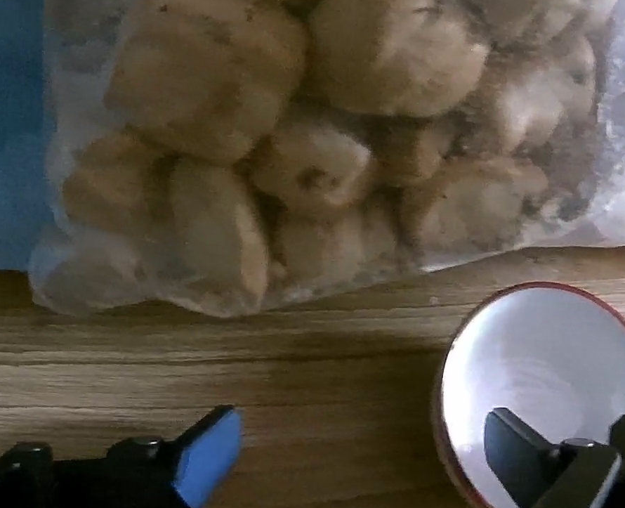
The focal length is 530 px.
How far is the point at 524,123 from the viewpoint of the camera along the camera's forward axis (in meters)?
0.098

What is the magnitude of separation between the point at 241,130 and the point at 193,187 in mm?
19

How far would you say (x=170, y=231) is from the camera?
0.117 m

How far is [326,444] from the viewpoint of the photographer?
0.624ft

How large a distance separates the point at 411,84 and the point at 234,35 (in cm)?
3.3

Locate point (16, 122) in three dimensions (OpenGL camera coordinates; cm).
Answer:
(-10.0, 4.5, -15.2)

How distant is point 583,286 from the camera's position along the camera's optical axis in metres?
0.235

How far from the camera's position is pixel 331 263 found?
4.57 inches

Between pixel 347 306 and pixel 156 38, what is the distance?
0.147m

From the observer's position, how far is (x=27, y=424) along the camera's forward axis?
18.0 cm

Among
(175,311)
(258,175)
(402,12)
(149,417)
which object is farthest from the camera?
(175,311)

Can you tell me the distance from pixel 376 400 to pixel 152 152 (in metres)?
0.135

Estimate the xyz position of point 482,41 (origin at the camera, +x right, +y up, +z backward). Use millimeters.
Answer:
(29, 38, -84)

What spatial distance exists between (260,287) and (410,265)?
35 mm

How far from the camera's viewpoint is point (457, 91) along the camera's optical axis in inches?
3.56

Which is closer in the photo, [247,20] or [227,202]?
[247,20]

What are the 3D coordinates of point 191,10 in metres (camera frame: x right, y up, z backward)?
(-0.023, 0.045, -0.087)

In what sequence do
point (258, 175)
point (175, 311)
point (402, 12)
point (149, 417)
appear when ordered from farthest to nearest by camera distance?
point (175, 311) → point (149, 417) → point (258, 175) → point (402, 12)

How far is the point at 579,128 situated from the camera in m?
0.101

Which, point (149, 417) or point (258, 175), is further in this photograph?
point (149, 417)

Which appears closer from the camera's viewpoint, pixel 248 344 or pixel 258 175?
pixel 258 175

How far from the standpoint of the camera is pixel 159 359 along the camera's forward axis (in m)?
0.199

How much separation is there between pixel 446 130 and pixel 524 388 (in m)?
0.131
